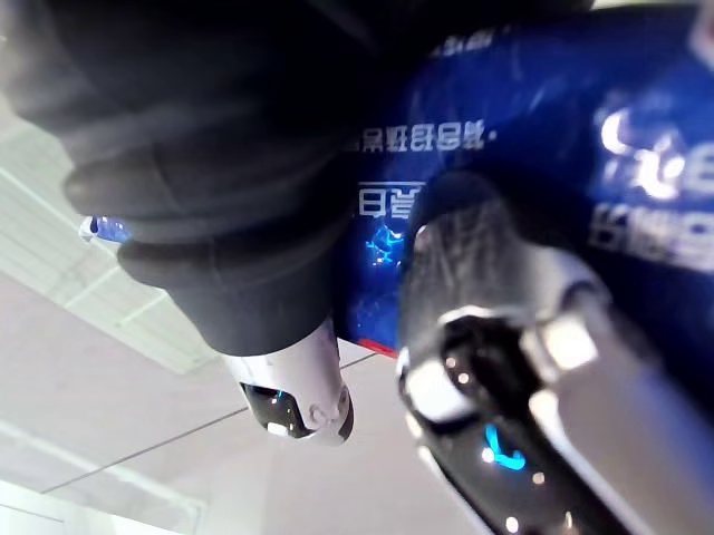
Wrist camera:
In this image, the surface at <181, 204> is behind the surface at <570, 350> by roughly 0.02 m.
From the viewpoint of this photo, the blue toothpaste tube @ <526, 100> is 0.06 m away.
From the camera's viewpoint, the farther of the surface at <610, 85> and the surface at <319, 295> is the surface at <319, 295>.
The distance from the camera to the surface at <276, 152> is 0.06 m.
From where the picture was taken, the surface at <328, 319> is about 0.09 m away.
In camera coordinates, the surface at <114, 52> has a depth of 0.08 m.
